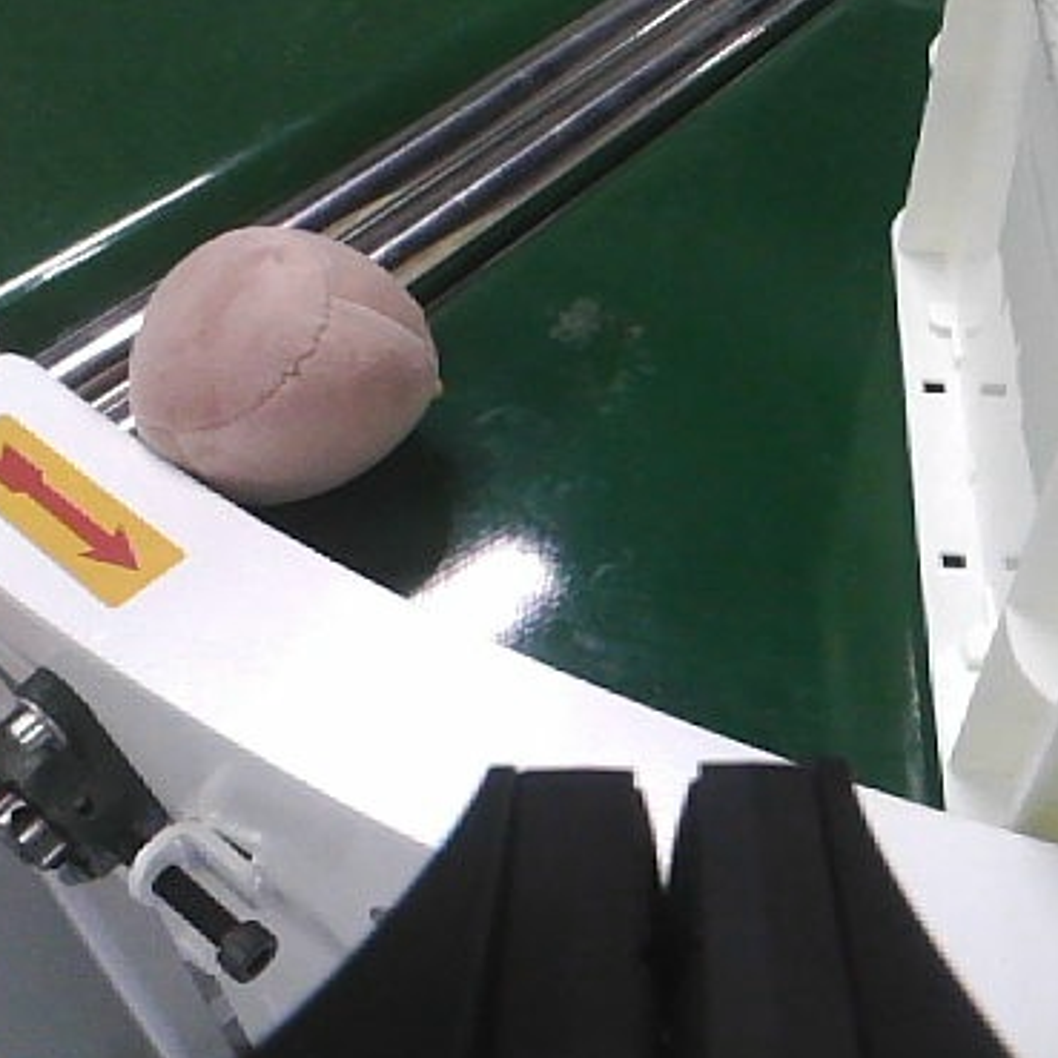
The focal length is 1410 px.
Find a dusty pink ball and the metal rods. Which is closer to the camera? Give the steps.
Dusty pink ball: pixel (291, 359), depth ≈ 39.7 cm
Metal rods: pixel (583, 84), depth ≈ 60.7 cm
Compare the depths: 39.7 < 60.7
Closer to the camera: dusty pink ball
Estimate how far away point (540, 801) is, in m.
0.104
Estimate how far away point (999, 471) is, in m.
0.439
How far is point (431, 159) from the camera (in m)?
0.572
